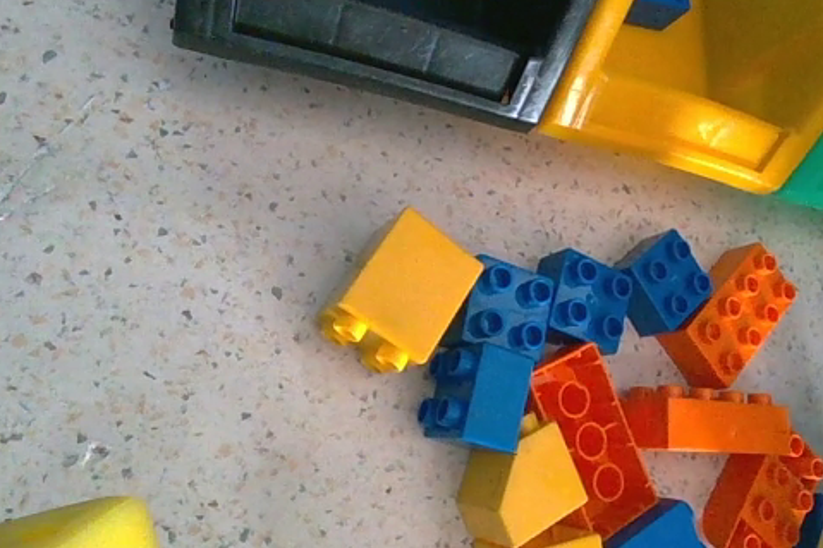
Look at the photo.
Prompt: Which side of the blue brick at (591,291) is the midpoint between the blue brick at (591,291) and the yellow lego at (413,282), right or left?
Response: left

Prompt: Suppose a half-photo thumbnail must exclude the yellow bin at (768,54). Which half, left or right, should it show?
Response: left

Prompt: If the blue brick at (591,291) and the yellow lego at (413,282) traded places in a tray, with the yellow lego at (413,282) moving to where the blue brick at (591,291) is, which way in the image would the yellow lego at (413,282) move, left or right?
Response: right

